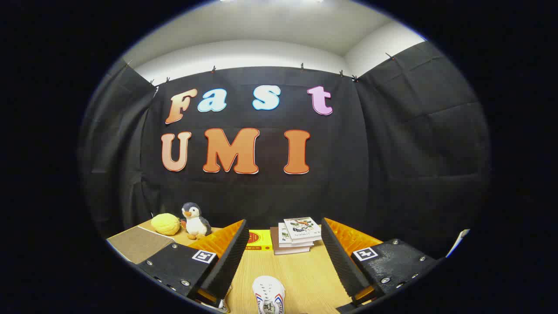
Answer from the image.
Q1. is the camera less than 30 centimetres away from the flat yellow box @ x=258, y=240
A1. no

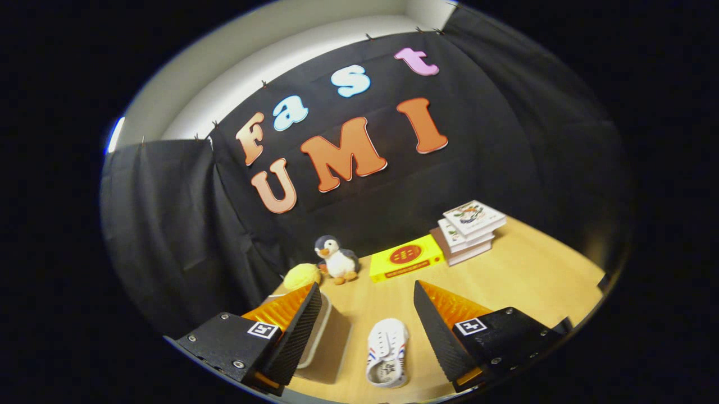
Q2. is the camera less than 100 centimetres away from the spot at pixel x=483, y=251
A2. yes

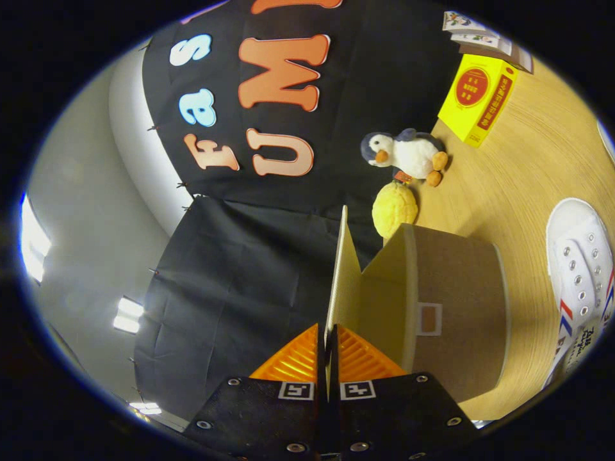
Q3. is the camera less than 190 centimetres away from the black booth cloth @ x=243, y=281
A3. yes

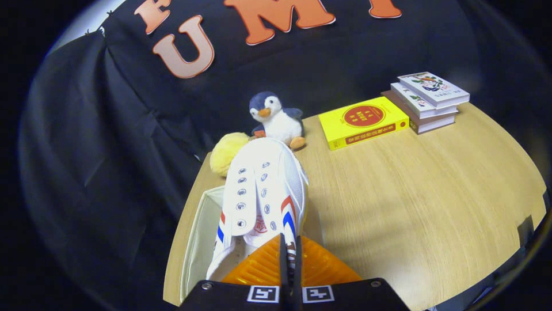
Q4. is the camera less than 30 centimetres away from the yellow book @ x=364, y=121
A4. no

